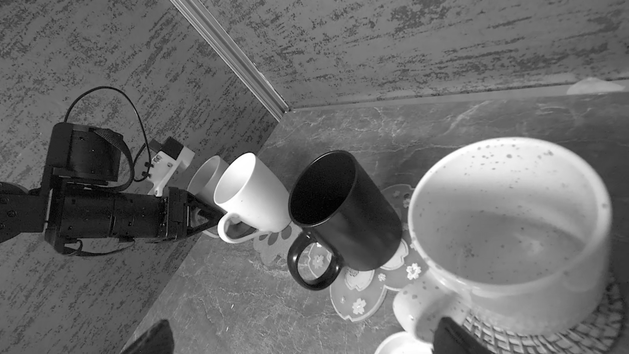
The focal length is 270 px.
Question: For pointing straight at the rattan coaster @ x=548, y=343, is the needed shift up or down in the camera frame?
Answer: down

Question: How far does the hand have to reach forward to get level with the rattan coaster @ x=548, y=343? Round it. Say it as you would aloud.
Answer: two inches

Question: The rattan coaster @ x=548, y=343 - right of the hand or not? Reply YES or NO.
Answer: YES

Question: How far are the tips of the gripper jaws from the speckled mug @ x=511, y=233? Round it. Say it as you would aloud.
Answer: eight inches

